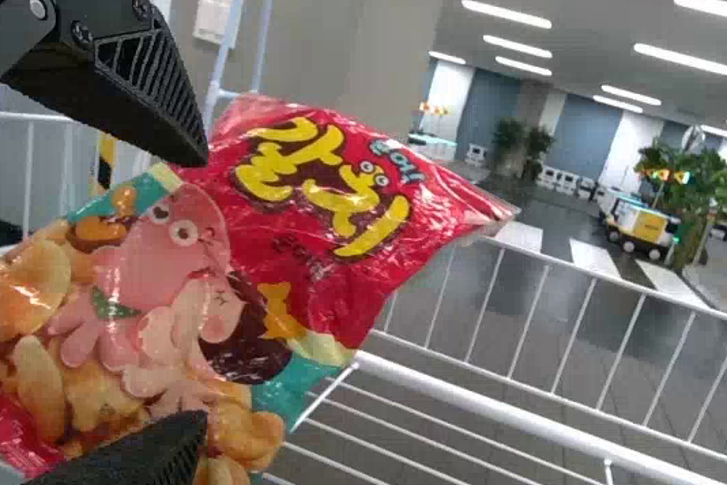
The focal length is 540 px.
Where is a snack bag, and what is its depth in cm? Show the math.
Location: (219, 286)
Edges: (50, 466), (352, 121)
Apparent span = √((352 - 50)² + (466 - 121)²) = 459 px
Real span ≈ 18.1 cm
Distance = focal length × real span / apparent span = 540 × 18.1 / 459 = 21.3 cm
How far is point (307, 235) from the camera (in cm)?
22.0
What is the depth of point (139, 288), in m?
0.201
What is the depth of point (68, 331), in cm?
19.3
